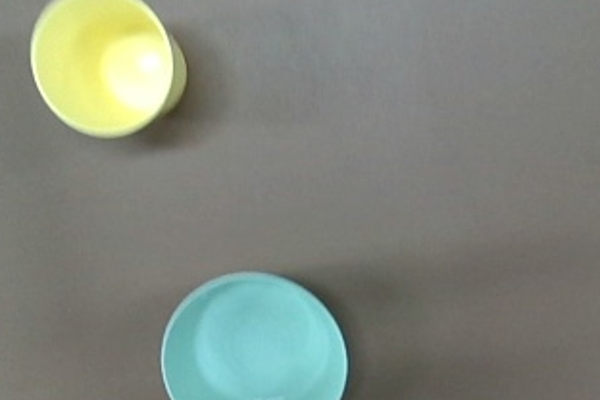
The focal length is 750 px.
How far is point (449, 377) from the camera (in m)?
0.535
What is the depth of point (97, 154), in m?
0.496
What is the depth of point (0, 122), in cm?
49.0
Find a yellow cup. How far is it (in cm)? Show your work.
Pixel: (108, 68)
Opposite edges: (44, 99), (161, 21)
Apparent span = √((161 - 44)² + (99 - 21)²) = 141 px
Real span ≈ 8.6 cm
Distance from the camera = focal length × real span / apparent span = 750 × 8.6 / 141 = 45.7 cm
